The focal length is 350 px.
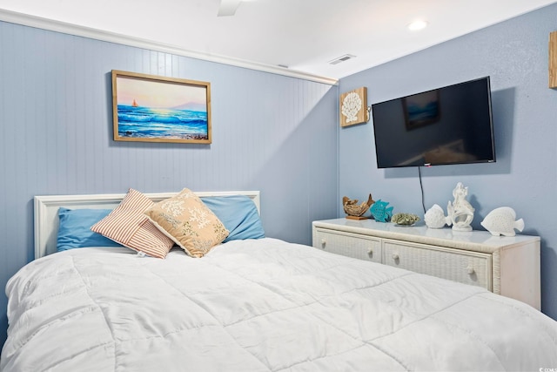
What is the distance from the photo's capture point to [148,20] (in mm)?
2547

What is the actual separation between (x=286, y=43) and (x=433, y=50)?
1.20m

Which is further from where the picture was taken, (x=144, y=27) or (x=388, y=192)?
(x=388, y=192)

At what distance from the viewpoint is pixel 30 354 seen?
3.02ft

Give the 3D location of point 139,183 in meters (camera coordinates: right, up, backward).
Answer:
(-1.05, 0.02, -2.67)

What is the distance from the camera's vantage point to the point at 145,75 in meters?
2.67

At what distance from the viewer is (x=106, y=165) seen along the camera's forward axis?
2553 mm

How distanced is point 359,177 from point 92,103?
2422 millimetres

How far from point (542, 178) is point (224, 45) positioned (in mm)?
2529

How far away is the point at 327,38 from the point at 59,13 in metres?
1.96

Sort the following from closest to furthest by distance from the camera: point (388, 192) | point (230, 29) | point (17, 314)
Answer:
point (17, 314), point (230, 29), point (388, 192)

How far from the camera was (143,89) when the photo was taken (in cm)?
268

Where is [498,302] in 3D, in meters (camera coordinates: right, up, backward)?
(0.77, -0.41, -1.23)

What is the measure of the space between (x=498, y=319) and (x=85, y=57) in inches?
110

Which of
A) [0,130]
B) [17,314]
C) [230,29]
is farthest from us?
[230,29]

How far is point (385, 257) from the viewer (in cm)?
257

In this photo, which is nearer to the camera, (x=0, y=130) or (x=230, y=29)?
(x=0, y=130)

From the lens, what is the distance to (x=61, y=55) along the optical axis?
2402 mm

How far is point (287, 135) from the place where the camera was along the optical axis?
135 inches

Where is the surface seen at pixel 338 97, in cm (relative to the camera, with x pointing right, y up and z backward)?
(65, 95, -377)

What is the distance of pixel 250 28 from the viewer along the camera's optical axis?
8.67 ft

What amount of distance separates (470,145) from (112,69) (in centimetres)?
262

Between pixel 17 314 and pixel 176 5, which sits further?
pixel 176 5
